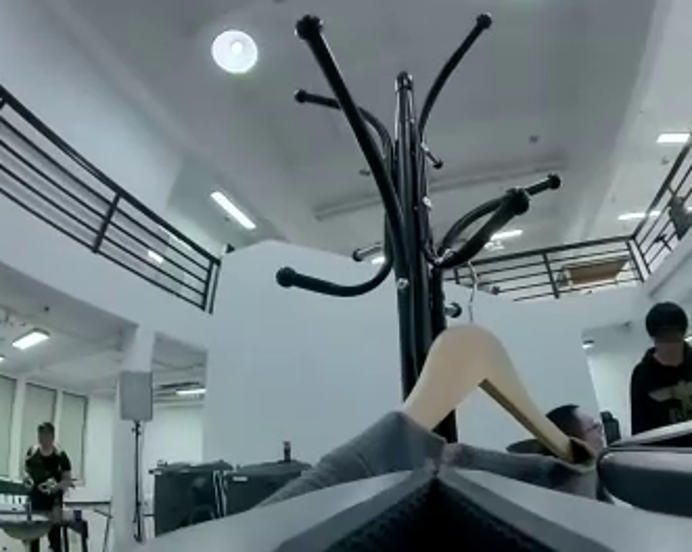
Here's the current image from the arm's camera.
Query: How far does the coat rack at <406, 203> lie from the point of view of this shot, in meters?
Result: 0.345 meters from the camera.
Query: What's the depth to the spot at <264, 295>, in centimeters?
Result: It's 362.4 centimeters away.
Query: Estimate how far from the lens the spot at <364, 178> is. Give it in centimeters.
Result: The depth is 561.1 centimeters.
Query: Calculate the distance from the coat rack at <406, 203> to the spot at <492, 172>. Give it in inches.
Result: I get 229.2 inches.
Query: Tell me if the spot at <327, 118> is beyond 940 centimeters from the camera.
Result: No
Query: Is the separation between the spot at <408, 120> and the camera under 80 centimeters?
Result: Yes
